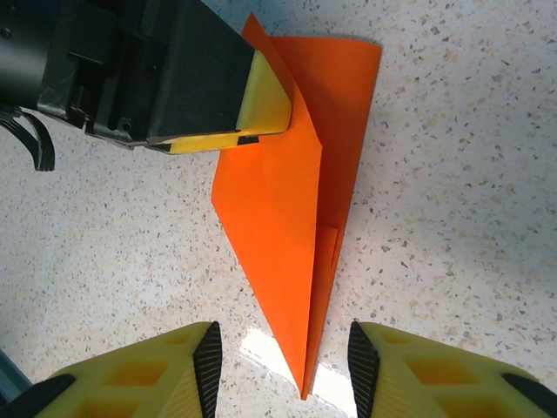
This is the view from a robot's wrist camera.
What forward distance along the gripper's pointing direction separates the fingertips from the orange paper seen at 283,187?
about 4.0 in
